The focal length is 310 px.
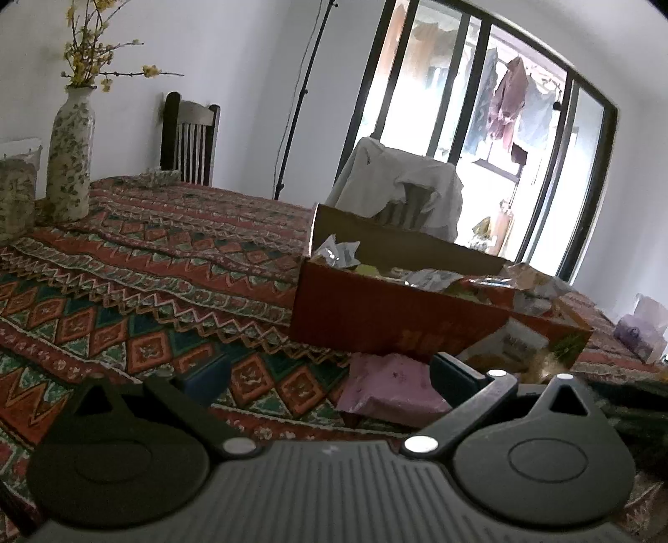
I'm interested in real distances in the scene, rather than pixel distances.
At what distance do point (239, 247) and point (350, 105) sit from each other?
5.791 feet

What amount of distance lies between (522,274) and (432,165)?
1025 mm

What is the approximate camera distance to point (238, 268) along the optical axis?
0.34m

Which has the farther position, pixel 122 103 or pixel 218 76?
pixel 218 76

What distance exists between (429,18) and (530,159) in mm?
2324

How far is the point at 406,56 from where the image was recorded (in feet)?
5.54

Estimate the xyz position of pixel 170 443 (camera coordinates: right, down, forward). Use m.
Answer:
(-0.035, 0.036, 0.054)

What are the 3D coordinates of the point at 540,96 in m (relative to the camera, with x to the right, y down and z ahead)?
(2.169, -1.890, 2.286)

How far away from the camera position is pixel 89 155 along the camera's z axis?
1.042ft

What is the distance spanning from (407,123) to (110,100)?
1942mm

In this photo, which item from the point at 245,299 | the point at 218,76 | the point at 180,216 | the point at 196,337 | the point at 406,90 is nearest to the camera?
the point at 196,337

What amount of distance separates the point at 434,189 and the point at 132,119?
1101 millimetres

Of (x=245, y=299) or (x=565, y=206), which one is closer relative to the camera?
(x=245, y=299)

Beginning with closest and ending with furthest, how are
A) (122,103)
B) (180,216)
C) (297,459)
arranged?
(297,459) < (180,216) < (122,103)

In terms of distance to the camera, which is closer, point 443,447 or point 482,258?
point 443,447

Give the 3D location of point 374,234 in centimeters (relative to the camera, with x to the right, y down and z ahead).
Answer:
(6.0, -6.3, 43.9)

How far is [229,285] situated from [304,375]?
0.13 meters

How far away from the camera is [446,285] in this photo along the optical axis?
372 millimetres

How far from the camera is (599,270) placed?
2.12m

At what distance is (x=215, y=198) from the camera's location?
59.8cm

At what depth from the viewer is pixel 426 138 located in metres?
1.97

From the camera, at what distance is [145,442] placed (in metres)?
0.05

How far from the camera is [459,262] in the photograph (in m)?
0.46
